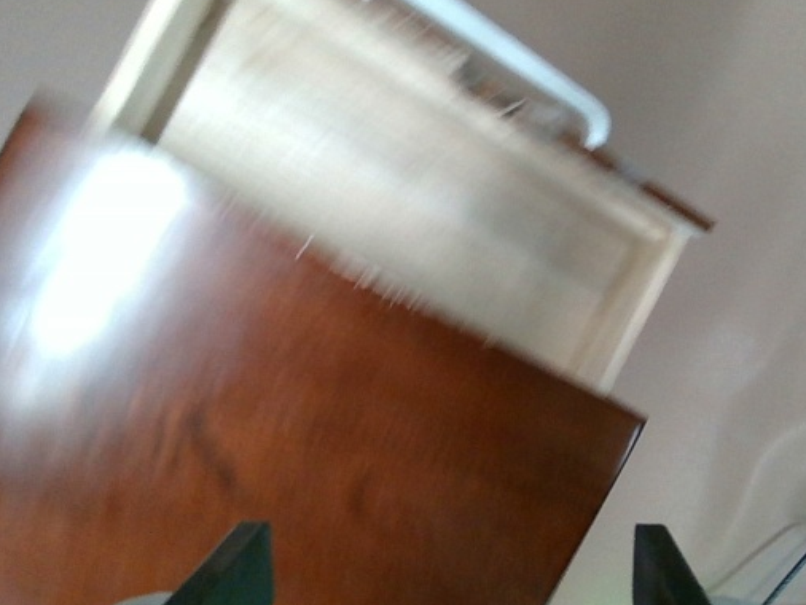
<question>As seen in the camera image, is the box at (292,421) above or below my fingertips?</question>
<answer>above</answer>
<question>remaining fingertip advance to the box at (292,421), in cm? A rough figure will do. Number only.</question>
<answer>14</answer>
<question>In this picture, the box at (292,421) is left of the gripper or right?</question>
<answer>left</answer>
